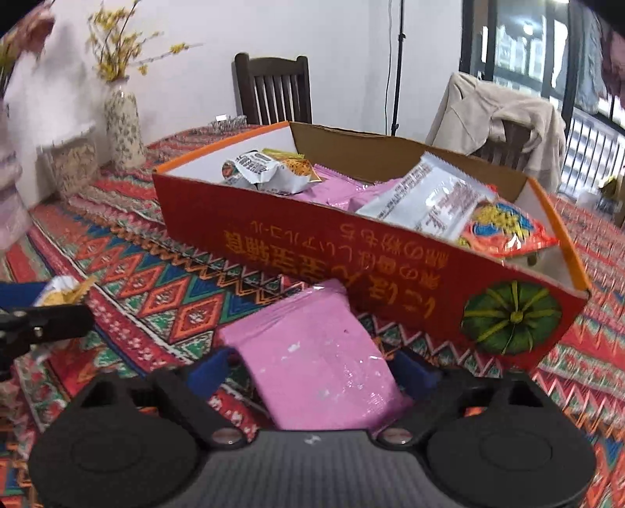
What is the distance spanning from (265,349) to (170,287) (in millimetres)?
119

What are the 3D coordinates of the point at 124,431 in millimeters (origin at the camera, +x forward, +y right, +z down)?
(48, -42, 33)

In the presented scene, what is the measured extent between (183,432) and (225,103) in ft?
3.106

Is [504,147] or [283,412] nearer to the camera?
[283,412]

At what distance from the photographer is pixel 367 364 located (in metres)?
0.125

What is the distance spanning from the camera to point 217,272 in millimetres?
219

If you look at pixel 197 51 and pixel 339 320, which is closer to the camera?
pixel 339 320

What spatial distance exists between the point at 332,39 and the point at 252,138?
1.266 m

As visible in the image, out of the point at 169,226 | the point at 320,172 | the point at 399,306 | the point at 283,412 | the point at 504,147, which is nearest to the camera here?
the point at 283,412

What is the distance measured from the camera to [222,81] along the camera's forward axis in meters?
0.702

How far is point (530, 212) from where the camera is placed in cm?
22.3

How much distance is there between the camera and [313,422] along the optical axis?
106 mm

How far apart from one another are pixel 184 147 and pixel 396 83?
4.404 feet

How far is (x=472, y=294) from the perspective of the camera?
0.137 meters

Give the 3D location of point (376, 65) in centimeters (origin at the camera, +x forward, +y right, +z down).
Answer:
(137.8, 38.7, -132.3)

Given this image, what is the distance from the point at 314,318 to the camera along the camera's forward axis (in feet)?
0.466

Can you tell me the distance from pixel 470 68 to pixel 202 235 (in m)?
1.957

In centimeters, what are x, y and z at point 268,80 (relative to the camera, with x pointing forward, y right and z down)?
(82.1, -15.2, -69.7)

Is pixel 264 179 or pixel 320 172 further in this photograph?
pixel 320 172

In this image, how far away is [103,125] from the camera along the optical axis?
1.471 feet

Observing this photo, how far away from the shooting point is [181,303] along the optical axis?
0.633ft

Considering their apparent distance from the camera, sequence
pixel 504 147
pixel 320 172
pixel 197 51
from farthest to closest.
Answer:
pixel 504 147, pixel 197 51, pixel 320 172

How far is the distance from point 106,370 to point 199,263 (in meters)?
0.116
